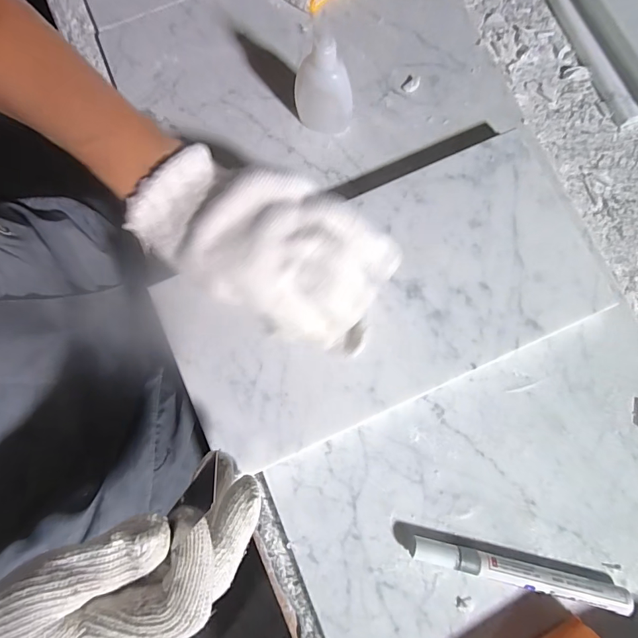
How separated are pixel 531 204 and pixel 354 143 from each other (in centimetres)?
14.6

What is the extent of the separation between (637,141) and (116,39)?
0.46m

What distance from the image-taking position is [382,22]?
339 millimetres

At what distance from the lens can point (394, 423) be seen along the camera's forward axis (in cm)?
28.8

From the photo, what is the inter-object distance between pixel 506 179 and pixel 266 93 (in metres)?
0.21

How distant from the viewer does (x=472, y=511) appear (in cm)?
27.9

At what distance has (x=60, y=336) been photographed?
0.29m

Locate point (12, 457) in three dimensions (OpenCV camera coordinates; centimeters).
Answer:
(-19.9, 9.0, 25.4)

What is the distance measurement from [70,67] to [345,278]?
0.20 m

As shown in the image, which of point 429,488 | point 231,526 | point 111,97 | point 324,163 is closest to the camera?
point 231,526

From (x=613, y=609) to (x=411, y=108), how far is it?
39.1 cm

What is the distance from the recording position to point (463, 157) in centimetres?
30.1

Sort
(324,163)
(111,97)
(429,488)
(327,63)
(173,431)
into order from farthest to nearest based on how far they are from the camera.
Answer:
(173,431) → (324,163) → (429,488) → (327,63) → (111,97)

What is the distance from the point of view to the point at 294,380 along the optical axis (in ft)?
0.90

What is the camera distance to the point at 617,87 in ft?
1.09

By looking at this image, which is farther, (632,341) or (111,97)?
(632,341)

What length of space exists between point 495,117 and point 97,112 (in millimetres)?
296

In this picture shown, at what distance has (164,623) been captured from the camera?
0.17 metres

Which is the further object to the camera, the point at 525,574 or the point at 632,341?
the point at 632,341

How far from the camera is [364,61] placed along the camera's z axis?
33.3cm

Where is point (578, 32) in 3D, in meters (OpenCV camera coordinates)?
(0.227, -0.251, 0.344)

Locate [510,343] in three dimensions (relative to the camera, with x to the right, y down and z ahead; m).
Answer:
(0.135, 0.017, 0.277)

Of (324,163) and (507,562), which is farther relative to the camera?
(324,163)
